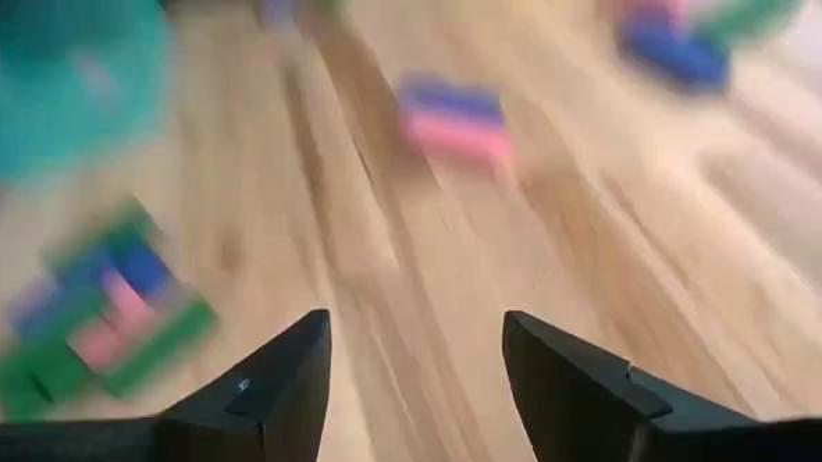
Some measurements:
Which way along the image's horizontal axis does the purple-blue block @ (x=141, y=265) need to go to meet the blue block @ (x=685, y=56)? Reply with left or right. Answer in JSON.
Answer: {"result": "right"}
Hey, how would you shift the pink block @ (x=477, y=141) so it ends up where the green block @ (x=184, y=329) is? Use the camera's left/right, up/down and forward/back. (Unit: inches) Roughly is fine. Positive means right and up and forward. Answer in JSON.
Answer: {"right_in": -8, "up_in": -5, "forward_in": 0}
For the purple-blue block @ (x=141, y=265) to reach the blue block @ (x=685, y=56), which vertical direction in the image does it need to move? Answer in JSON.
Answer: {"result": "up"}
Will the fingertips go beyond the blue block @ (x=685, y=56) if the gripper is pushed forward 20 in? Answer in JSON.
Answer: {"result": true}
